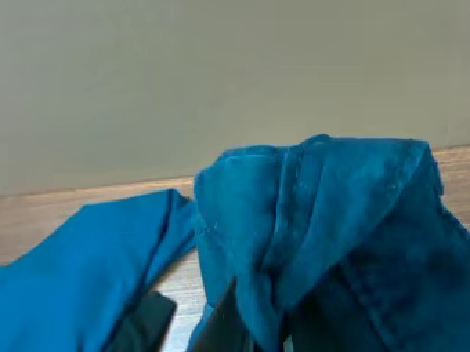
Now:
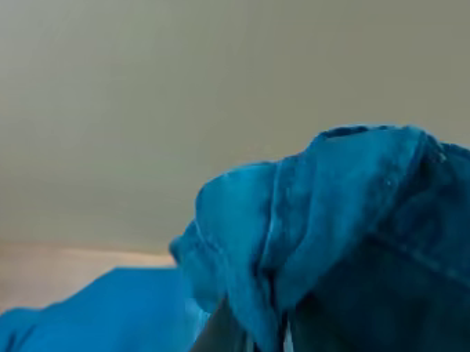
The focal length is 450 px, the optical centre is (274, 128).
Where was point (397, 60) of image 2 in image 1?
out of view
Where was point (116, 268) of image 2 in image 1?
[85, 206]
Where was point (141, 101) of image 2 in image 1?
[18, 0]
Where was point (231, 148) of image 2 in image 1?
[150, 37]
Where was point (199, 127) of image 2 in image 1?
[101, 19]
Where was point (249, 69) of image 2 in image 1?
out of view
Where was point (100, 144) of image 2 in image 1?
[4, 69]
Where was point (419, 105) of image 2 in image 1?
out of view
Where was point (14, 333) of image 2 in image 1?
out of view
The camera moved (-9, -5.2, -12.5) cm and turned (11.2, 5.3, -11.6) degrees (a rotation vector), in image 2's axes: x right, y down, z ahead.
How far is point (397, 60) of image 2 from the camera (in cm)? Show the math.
In image 1: out of view, so can't triangulate
Depth: about 44.6 cm
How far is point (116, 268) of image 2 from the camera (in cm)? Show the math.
In image 1: (85, 206)
Lens distortion: small
Without the rotation = (85, 206) rotated by (-11.2, -5.3, 11.6) degrees = (1, 257)
Parallax in x = 1 - 116 = -115 px
Pixels from centre = 1 - 274 = -273 px
Depth = (focal length * move right - pixels from centre * move ahead) / parallax = (450 * (-9) - (-273) * (-12.5)) / (-115) = (-4050 - 3412.5) / (-115) = -7462.5 / (-115) = 64.9 cm
